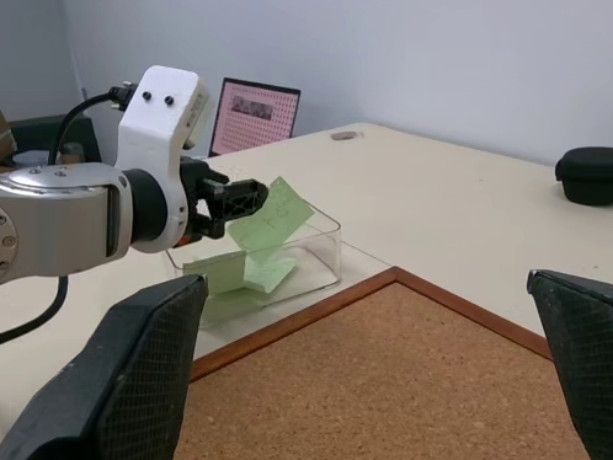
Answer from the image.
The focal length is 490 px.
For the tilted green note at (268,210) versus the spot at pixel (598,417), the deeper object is the tilted green note at (268,210).
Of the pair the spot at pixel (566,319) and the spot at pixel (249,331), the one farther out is the spot at pixel (249,331).
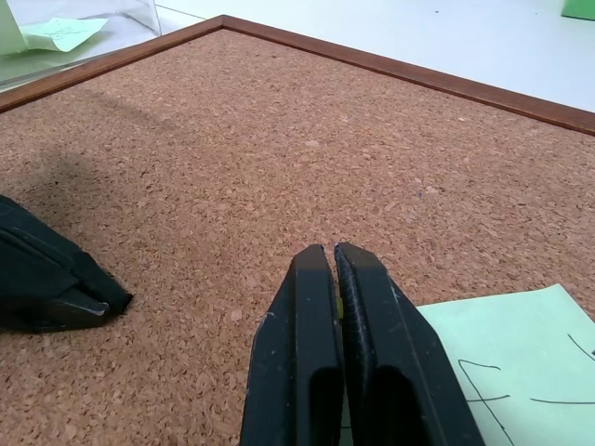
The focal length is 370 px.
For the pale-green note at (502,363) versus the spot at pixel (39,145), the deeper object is the spot at pixel (39,145).
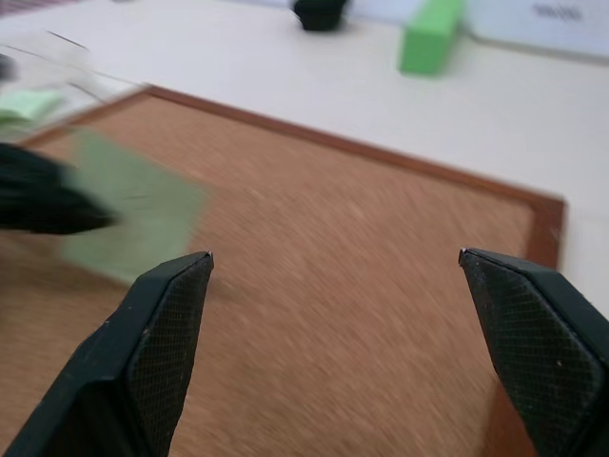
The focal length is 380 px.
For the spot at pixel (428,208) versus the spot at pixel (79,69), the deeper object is the spot at pixel (79,69).
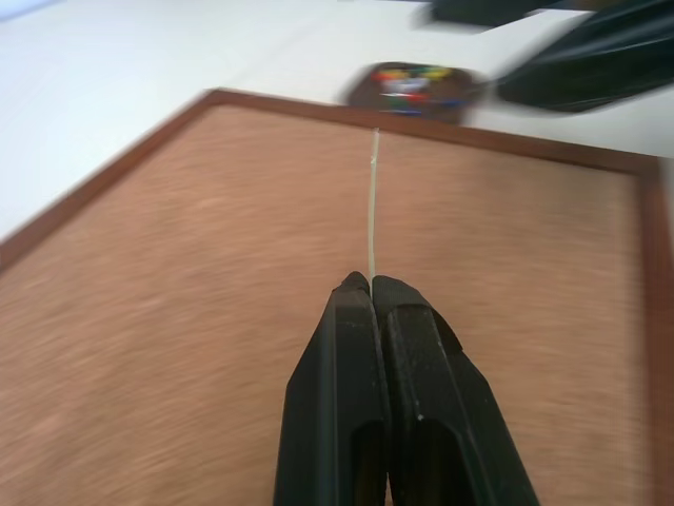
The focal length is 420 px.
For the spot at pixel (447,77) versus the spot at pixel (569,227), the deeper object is the spot at pixel (447,77).
